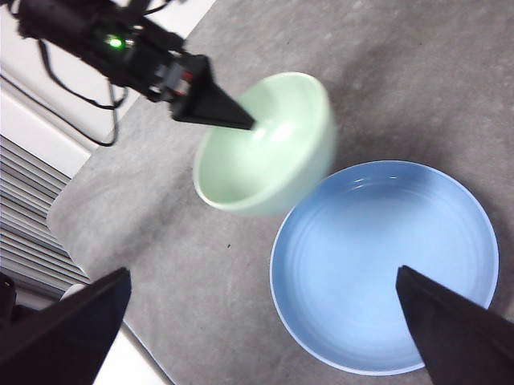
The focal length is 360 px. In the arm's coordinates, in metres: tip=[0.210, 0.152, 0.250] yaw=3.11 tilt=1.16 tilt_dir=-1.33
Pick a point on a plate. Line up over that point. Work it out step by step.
Plate: pixel (385, 265)
Going straight down, the gripper lands: below the image
Offset right in the image ≈ 0.000 m
Offset up in the image ≈ 0.106 m
Image right, in the arm's axes = (cos(yaw), sin(yaw)) = (cos(3.11), sin(3.11)) = (-1.000, 0.032)
Image up, in the arm's axes = (-sin(yaw), cos(yaw)) = (-0.032, -1.000)
Move = offset right × image right + offset up × image up = 0.000 × (-1.000, 0.032) + 0.106 × (-0.032, -1.000) = (-0.003, -0.106) m
Target = tip + move = (0.210, 0.152) + (-0.003, -0.106) = (0.207, 0.046) m
Length of the move = √((-0.003)² + (-0.106)²) = 0.106 m
Lined up to begin with (within 0.02 m)? 0.106 ≥ 0.02, so no
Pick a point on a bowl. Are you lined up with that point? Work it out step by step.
Bowl: pixel (265, 147)
Going straight down, the gripper lands: below the image
Offset right in the image ≈ -0.082 m
Offset up in the image ≈ 0.237 m
Image right, in the arm's axes = (cos(yaw), sin(yaw)) = (cos(3.11), sin(3.11)) = (-1.000, 0.032)
Image up, in the arm's axes = (-sin(yaw), cos(yaw)) = (-0.032, -1.000)
Move = offset right × image right + offset up × image up = -0.082 × (-1.000, 0.032) + 0.237 × (-0.032, -1.000) = (0.074, -0.240) m
Target = tip + move = (0.210, 0.152) + (0.074, -0.240) = (0.284, -0.088) m
Length of the move = √(0.074² + (-0.240)²) = 0.251 m
Lined up (within 0.02 m)? 0.251 ≥ 0.02, so no
